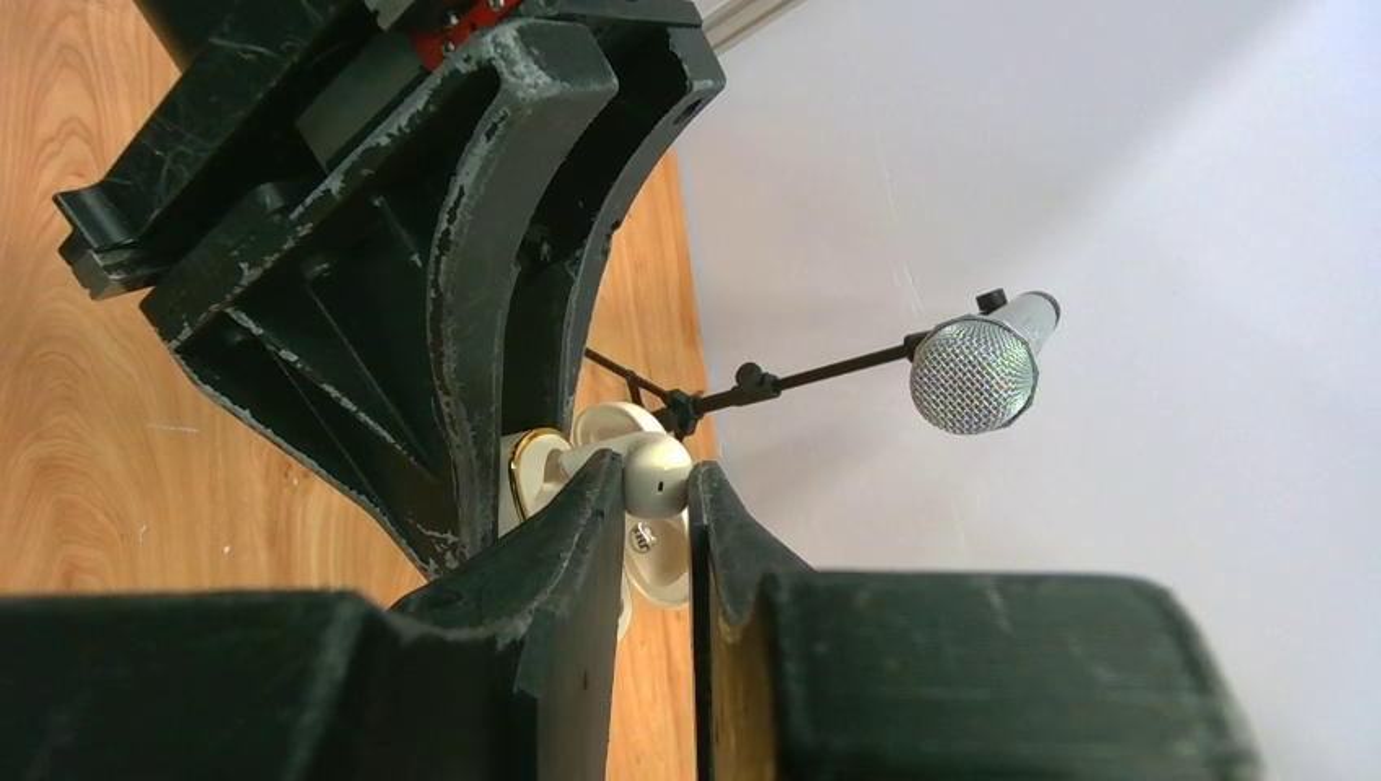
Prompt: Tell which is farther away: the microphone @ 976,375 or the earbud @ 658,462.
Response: The microphone.

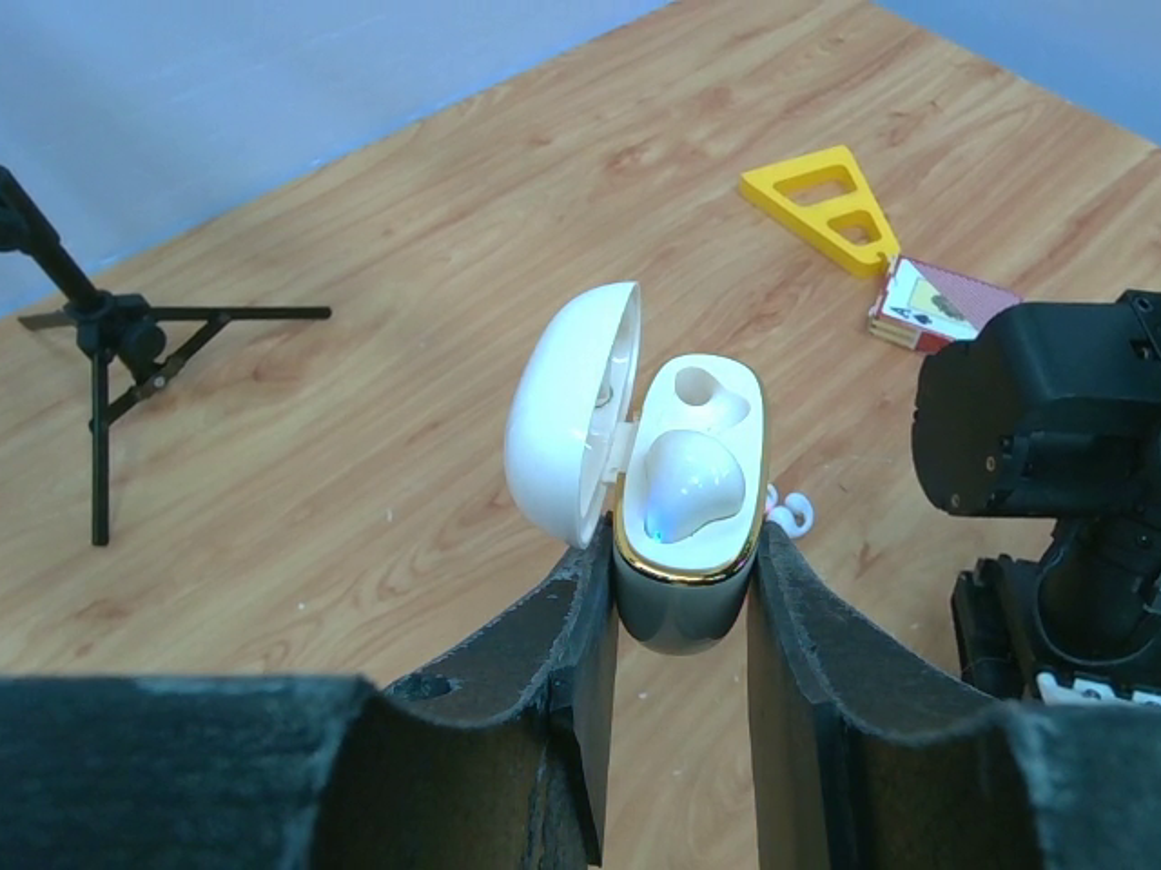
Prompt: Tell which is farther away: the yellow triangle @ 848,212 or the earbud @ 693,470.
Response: The yellow triangle.

